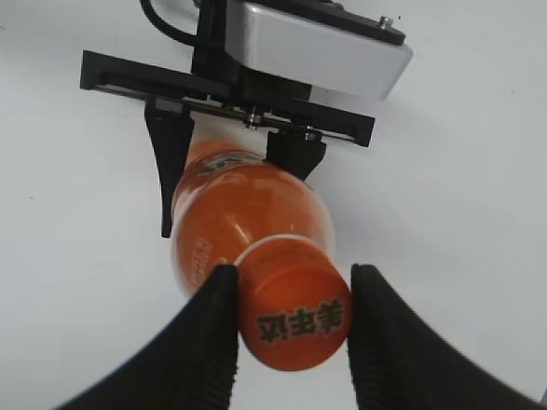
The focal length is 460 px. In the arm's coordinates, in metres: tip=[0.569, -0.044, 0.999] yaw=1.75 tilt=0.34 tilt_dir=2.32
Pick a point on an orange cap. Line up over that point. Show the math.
Orange cap: at (294, 303)
Where the gripper would land: (295, 302)
Error right in the image ≈ -0.004 m
Error up in the image ≈ 0.006 m
Image right, in the arm's axes = (cos(yaw), sin(yaw)) = (cos(1.75), sin(1.75)) = (-0.178, 0.984)
Image up, in the arm's axes = (-sin(yaw), cos(yaw)) = (-0.984, -0.178)
Move = error right × image right + error up × image up = -0.004 × (-0.178, 0.984) + 0.006 × (-0.984, -0.178) = (-0.005, -0.005) m
New position = tip + move = (0.569, -0.044) + (-0.005, -0.005) = (0.564, -0.049) m
Length of the move = √((-0.005)² + (-0.005)²) = 0.007 m
Lined up already (within 0.02 m)? 0.007 < 0.02, so yes
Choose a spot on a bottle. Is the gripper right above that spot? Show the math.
Bottle: at (243, 211)
Where the gripper would land: (295, 302)
Error right in the image ≈ -0.007 m
Error up in the image ≈ 0.017 m
Image right, in the arm's axes = (cos(yaw), sin(yaw)) = (cos(1.75), sin(1.75)) = (-0.178, 0.984)
Image up, in the arm's axes = (-sin(yaw), cos(yaw)) = (-0.984, -0.178)
Move = error right × image right + error up × image up = -0.007 × (-0.178, 0.984) + 0.017 × (-0.984, -0.178) = (-0.015, -0.010) m
New position = tip + move = (0.569, -0.044) + (-0.015, -0.010) = (0.554, -0.054) m
Length of the move = √((-0.015)² + (-0.010)²) = 0.018 m
Lined up (within 0.02 m)? 0.018 < 0.02, so yes
